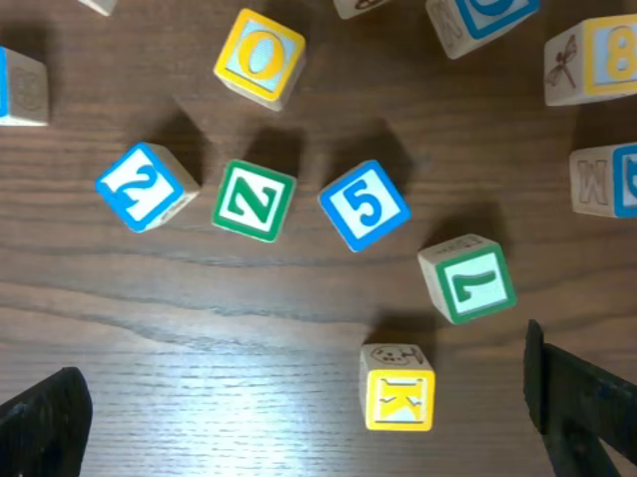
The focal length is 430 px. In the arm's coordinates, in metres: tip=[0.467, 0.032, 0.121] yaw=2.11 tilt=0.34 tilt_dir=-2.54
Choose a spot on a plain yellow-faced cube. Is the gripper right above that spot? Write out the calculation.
Plain yellow-faced cube: at (601, 57)
Where the gripper would land: (302, 283)
Error right in the image ≈ 0.122 m
Error up in the image ≈ 0.102 m
Image right, in the arm's axes = (cos(yaw), sin(yaw)) = (cos(2.11), sin(2.11)) = (-0.513, 0.858)
Image up, in the arm's axes = (-sin(yaw), cos(yaw)) = (-0.858, -0.513)
Move = error right × image right + error up × image up = 0.122 × (-0.513, 0.858) + 0.102 × (-0.858, -0.513) = (-0.150, 0.052) m
Goal = tip + move = (0.467, 0.032) + (-0.150, 0.052) = (0.317, 0.084) m
Distance to move = √((-0.150)² + 0.052²) = 0.159 m
Lined up (within 0.02 m)? 0.159 ≥ 0.02, so no
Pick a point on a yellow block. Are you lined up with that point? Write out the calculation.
Yellow block: at (401, 388)
Where the gripper would land: (302, 283)
Error right in the image ≈ 0.045 m
Error up in the image ≈ -0.043 m
Image right, in the arm's axes = (cos(yaw), sin(yaw)) = (cos(2.11), sin(2.11)) = (-0.513, 0.858)
Image up, in the arm's axes = (-sin(yaw), cos(yaw)) = (-0.858, -0.513)
Move = error right × image right + error up × image up = 0.045 × (-0.513, 0.858) + (-0.043) × (-0.858, -0.513) = (0.014, 0.061) m
Goal = tip + move = (0.467, 0.032) + (0.014, 0.061) = (0.481, 0.093) m
Distance to move = √(0.014² + 0.061²) = 0.063 m
Lined up (within 0.02 m)? 0.063 ≥ 0.02, so no
